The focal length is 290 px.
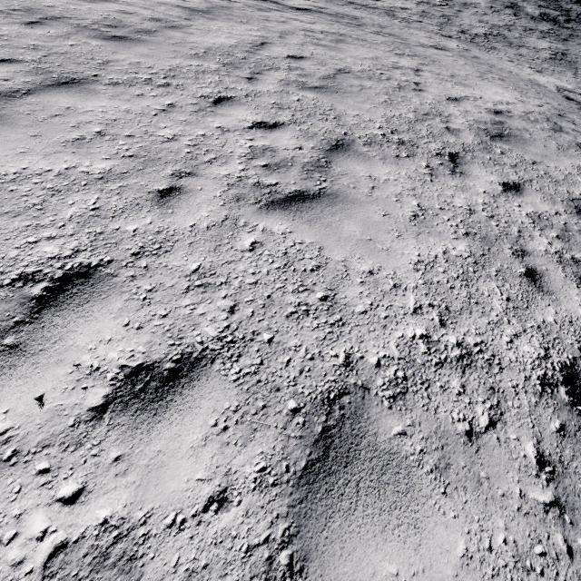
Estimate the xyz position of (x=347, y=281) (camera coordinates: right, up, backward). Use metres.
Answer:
(0.52, 0.08, -2.67)

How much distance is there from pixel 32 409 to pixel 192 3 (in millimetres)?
12358

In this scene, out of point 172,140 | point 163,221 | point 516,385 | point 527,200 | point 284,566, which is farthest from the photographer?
point 527,200

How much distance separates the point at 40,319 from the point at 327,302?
6.74 ft

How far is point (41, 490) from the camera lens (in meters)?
1.41

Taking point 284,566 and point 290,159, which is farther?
point 290,159

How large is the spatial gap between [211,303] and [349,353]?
1132mm

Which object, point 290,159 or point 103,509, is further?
point 290,159

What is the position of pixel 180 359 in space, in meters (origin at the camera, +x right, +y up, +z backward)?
(-0.73, -0.46, -1.93)

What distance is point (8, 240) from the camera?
2.30 meters

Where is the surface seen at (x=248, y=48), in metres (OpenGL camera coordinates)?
(-1.00, 5.75, -6.91)

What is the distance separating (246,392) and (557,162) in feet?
25.7

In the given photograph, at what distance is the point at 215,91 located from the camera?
5043 millimetres

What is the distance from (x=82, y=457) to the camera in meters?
1.51

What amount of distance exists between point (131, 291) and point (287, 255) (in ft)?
4.40

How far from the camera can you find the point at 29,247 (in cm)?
229

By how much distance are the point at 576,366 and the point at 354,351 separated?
210cm

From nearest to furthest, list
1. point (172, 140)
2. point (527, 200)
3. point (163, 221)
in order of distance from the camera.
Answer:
point (163, 221)
point (172, 140)
point (527, 200)

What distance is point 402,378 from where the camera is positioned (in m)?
2.15

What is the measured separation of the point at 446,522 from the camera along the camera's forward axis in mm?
1630

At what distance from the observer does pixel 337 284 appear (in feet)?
8.61

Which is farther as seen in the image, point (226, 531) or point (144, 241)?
point (144, 241)

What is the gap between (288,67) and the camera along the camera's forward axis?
6.57 metres
